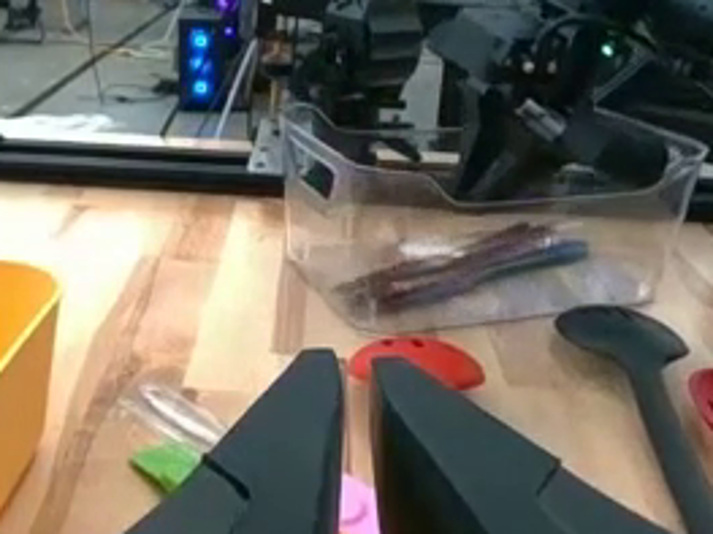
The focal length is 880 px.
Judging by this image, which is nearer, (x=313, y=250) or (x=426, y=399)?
(x=426, y=399)

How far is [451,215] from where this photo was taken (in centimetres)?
53.6

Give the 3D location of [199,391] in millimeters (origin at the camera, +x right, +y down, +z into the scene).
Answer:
(-83, 65, 458)

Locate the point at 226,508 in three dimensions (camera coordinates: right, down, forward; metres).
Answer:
(-0.010, 0.018, 0.067)

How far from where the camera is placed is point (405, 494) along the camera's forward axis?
88 millimetres

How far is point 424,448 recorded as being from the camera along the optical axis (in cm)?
8.2

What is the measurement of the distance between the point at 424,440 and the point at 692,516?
0.356 metres

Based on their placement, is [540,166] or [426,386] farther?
[540,166]

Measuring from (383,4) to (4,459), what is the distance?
1.346 ft

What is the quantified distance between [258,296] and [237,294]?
0.56 inches

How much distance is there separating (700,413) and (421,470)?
1.415 ft

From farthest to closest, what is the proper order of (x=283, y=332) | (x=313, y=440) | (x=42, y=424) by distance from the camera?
(x=283, y=332) > (x=42, y=424) > (x=313, y=440)

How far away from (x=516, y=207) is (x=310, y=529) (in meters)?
0.486

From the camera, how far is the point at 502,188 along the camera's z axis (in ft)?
1.755

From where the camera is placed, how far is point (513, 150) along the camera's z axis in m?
0.525

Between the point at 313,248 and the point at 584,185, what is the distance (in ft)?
0.568

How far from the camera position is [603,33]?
511 mm

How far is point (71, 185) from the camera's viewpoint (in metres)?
0.725

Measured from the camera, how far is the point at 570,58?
51.1 centimetres

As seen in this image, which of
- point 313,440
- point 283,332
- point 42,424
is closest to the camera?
point 313,440

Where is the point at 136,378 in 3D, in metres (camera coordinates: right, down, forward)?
(-0.118, 0.059, 0.461)

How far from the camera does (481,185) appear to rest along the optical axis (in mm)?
531

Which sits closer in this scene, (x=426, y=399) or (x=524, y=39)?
(x=426, y=399)
